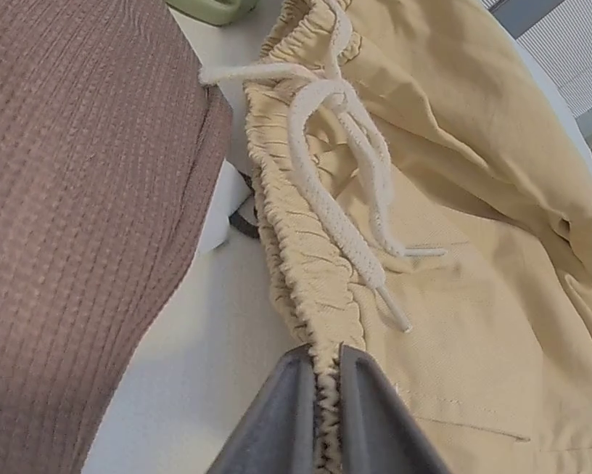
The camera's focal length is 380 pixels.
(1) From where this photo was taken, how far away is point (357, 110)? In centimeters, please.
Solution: 13.2
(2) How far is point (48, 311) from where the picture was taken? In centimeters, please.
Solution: 7.0
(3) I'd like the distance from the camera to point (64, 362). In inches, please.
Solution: 2.8
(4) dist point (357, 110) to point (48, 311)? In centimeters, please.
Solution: 11.4
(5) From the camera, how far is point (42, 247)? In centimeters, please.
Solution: 7.0
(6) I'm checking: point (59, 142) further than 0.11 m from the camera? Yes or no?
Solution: no
